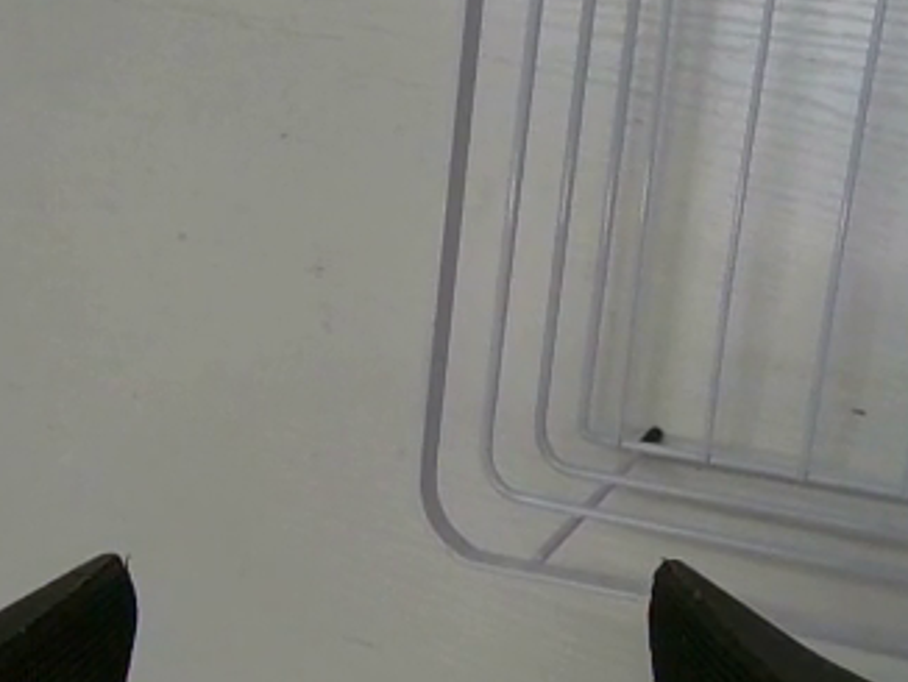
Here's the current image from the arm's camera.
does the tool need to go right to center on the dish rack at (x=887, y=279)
Yes
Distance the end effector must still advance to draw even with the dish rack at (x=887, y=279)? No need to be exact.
About 18 centimeters
